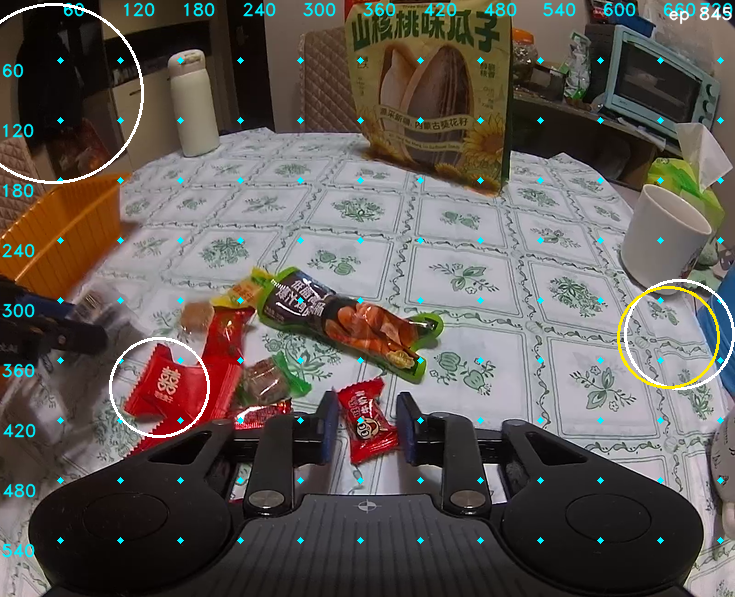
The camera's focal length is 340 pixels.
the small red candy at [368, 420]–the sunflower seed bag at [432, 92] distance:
0.325 m
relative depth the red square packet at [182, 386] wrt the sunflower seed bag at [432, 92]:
-0.141 m
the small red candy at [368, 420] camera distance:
0.160 m
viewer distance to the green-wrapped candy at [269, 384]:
0.176 m
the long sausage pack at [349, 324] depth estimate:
0.195 m
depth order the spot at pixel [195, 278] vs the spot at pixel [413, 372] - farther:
the spot at pixel [195, 278]
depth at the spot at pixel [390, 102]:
0.335 m
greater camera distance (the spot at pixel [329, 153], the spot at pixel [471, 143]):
the spot at pixel [329, 153]
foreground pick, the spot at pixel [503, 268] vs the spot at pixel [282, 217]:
the spot at pixel [503, 268]
